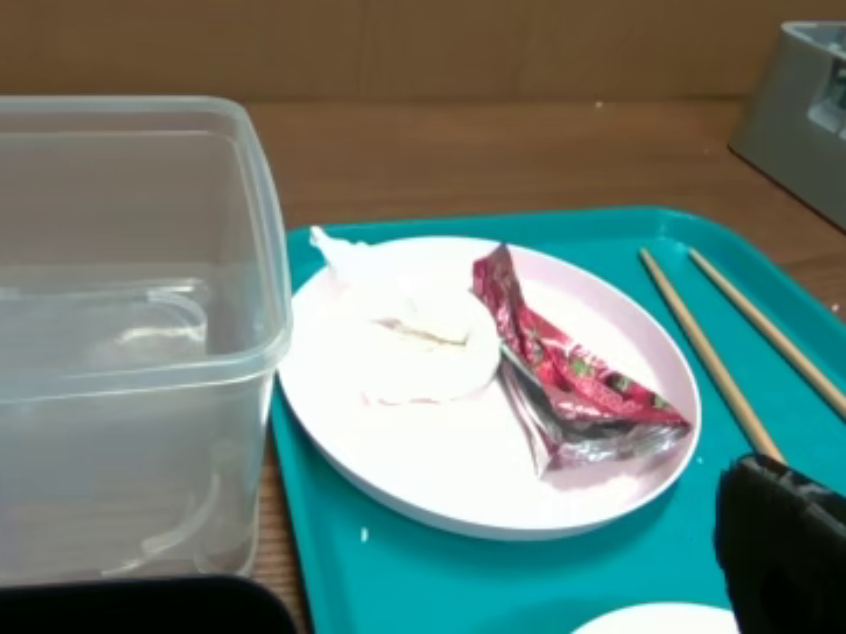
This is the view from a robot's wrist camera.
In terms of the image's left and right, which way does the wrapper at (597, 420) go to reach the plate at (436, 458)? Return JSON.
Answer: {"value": "left"}
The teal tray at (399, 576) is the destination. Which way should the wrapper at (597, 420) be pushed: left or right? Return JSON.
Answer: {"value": "left"}
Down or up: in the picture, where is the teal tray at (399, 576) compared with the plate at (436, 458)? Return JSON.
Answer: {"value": "down"}
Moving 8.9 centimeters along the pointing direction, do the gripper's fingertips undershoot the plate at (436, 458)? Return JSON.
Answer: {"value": true}
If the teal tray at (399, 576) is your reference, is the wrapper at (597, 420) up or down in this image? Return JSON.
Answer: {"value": "up"}
